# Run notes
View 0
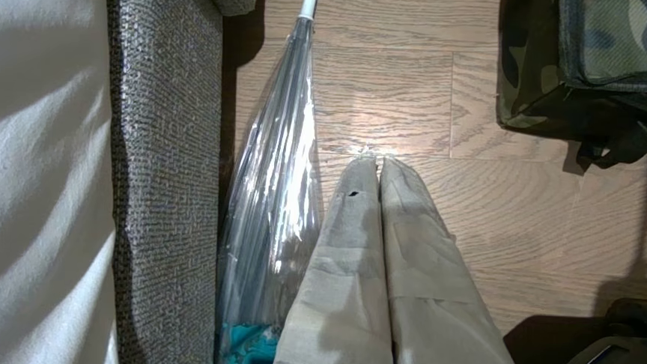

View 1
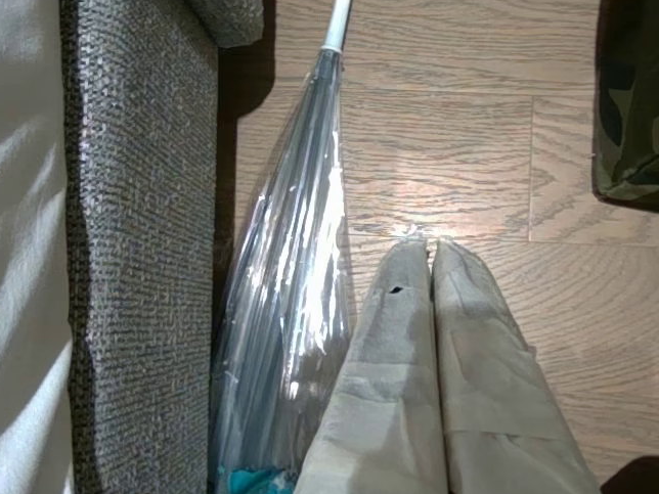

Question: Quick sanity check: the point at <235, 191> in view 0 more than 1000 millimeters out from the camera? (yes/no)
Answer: No

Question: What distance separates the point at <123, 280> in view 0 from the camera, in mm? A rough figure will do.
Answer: 287 millimeters, roughly.

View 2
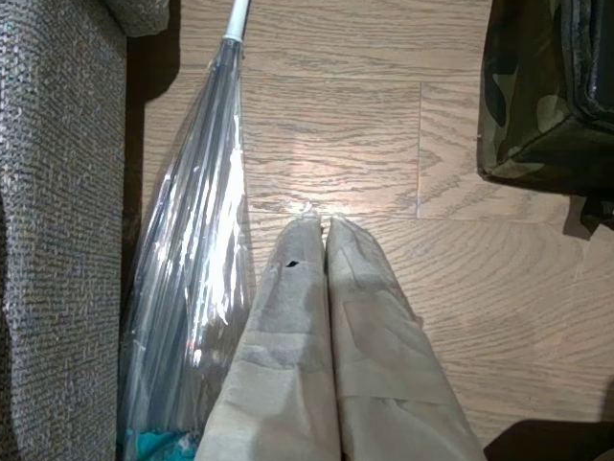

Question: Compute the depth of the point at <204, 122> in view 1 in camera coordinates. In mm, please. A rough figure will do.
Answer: I'd say 459 millimeters.

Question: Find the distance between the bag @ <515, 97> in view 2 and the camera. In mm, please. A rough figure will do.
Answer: That's 537 millimeters.

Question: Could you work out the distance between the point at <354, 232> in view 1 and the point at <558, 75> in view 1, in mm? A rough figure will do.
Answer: They're about 235 millimeters apart.

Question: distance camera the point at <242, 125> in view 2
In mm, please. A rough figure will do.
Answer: Its depth is about 608 millimeters.

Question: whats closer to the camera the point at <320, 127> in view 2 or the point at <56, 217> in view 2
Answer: The closer one is the point at <56, 217> in view 2.

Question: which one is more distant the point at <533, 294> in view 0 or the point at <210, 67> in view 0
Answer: My answer is the point at <533, 294> in view 0.

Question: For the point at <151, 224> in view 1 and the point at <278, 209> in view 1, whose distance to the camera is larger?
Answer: It would be the point at <278, 209> in view 1.

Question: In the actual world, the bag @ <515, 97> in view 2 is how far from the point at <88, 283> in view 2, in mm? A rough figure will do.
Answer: Just about 379 millimeters.

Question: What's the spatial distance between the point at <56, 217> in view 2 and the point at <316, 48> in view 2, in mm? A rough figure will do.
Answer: Roughly 365 millimeters in a straight line.

